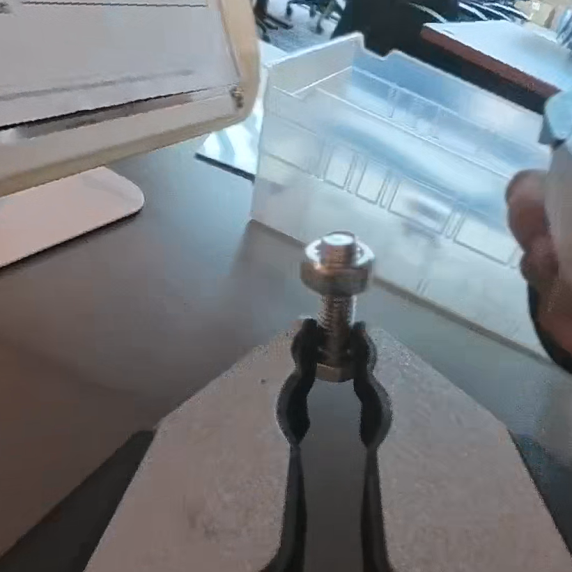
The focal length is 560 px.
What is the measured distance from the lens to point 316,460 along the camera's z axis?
249mm

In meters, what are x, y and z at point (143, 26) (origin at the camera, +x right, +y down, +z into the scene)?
(-0.063, -0.116, 0.294)

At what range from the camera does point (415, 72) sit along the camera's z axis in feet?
1.70

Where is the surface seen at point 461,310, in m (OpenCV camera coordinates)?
(0.125, 0.020, 0.385)

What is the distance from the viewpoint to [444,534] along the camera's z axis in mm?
70

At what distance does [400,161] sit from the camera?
353 millimetres

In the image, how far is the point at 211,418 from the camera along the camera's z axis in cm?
9.7

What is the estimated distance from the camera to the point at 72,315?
0.29 meters

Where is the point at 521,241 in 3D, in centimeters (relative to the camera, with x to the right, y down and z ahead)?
(10.0, -1.7, 23.2)

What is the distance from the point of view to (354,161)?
1.198ft

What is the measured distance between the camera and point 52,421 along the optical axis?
0.762 ft

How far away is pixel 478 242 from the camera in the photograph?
0.36 meters
